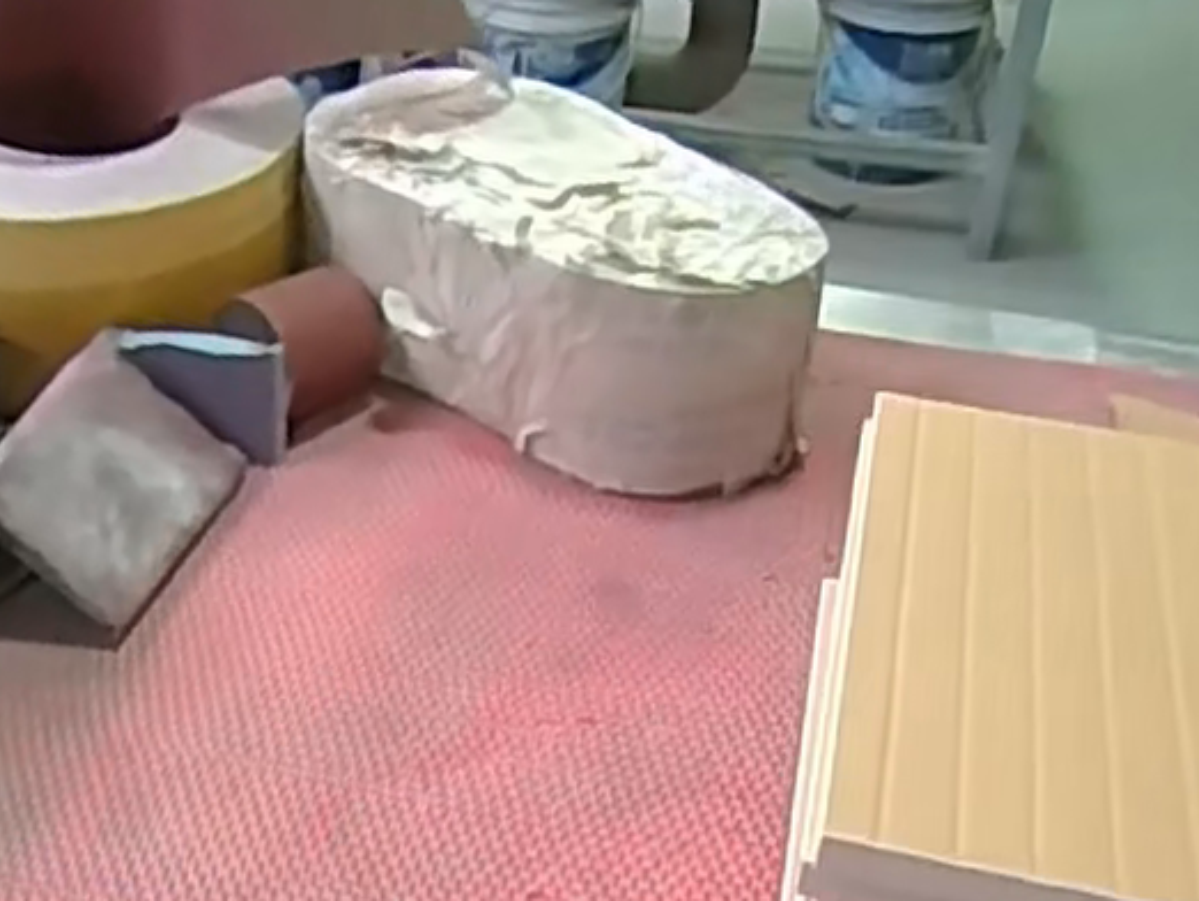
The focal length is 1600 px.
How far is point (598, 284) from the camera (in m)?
0.789
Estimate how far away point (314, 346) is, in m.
0.804
